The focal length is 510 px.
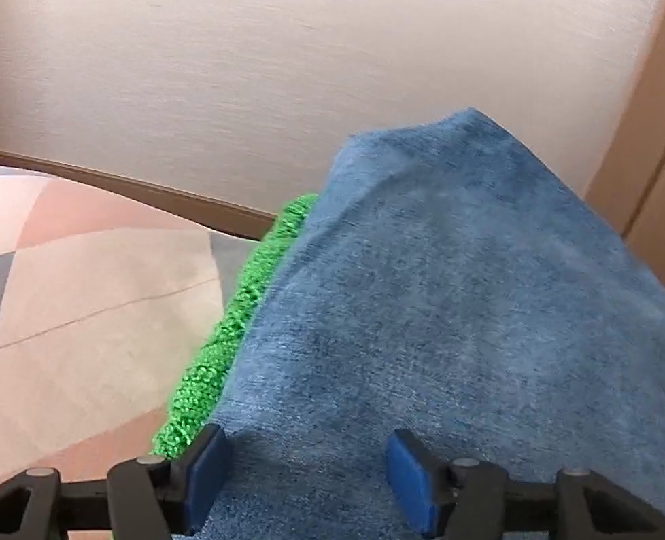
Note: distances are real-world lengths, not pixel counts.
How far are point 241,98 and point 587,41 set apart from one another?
2.631 feet

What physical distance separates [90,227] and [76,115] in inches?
45.58

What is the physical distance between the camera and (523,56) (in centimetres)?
96.9

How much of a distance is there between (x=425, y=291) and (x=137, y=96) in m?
1.20

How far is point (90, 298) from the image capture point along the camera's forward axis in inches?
9.42

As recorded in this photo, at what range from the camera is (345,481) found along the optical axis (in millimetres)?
131

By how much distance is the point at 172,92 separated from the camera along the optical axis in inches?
45.17

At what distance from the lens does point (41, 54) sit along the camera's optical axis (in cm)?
110.6

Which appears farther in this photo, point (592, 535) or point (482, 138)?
point (482, 138)

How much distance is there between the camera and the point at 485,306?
19.5 centimetres

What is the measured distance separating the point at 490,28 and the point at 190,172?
0.82 meters

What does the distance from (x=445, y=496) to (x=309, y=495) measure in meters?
0.05

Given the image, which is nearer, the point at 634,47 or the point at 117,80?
the point at 634,47

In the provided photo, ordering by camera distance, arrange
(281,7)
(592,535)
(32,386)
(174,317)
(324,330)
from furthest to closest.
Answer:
(281,7)
(174,317)
(32,386)
(324,330)
(592,535)

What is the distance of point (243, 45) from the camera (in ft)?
3.48

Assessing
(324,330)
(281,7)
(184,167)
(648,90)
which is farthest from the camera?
(184,167)

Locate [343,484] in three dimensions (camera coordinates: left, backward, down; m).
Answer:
(-0.003, -0.130, 0.059)

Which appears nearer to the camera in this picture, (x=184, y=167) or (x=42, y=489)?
(x=42, y=489)

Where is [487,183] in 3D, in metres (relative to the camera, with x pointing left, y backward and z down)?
(-0.082, -0.257, -0.047)

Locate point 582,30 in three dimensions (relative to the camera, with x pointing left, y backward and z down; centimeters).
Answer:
(-53.7, -90.1, -52.4)

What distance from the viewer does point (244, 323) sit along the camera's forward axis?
0.626ft

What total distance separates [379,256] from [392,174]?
0.06 m

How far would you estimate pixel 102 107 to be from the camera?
3.907 ft
